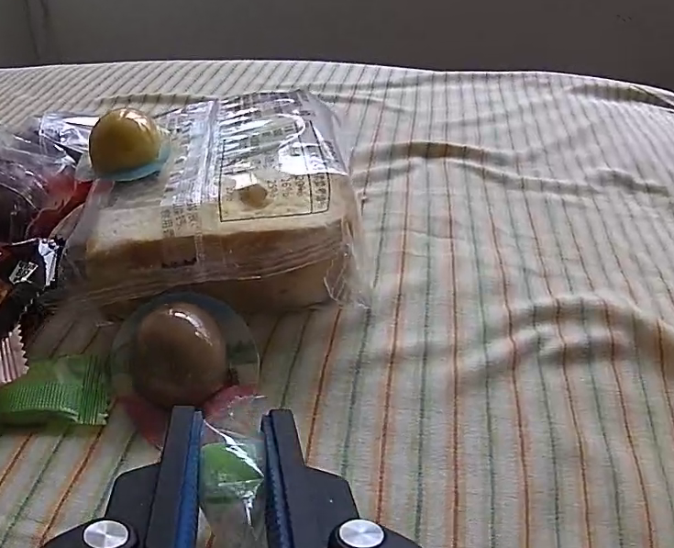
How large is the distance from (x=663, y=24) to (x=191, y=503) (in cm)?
85.8

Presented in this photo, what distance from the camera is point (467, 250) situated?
20.5 centimetres

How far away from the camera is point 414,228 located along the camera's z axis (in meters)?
0.215

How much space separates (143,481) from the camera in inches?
3.59

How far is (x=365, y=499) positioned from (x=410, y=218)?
0.123 meters

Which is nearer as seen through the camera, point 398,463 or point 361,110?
point 398,463

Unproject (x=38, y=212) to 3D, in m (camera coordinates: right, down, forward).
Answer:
(-0.106, -0.023, 0.181)

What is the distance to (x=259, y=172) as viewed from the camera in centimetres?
16.3

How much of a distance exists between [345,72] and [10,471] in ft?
1.020

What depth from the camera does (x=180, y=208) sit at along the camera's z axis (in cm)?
15.3

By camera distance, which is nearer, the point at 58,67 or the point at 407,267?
the point at 407,267

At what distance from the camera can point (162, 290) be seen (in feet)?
0.496

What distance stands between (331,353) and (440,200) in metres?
0.103

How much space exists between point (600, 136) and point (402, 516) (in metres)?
0.261

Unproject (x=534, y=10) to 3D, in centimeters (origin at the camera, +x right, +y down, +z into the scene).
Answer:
(28.2, -34.9, 67.8)

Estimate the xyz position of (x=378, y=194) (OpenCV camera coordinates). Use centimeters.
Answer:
(1.8, -3.3, 23.4)

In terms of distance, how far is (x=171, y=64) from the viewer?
0.367m

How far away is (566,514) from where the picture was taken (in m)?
0.122

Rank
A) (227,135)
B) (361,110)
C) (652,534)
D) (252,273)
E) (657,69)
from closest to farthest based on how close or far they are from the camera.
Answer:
(652,534) → (252,273) → (227,135) → (361,110) → (657,69)

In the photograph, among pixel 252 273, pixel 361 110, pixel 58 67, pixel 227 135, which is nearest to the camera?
pixel 252 273

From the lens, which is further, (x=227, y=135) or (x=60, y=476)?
(x=227, y=135)

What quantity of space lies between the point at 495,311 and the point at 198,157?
0.107m

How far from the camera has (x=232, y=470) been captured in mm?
110
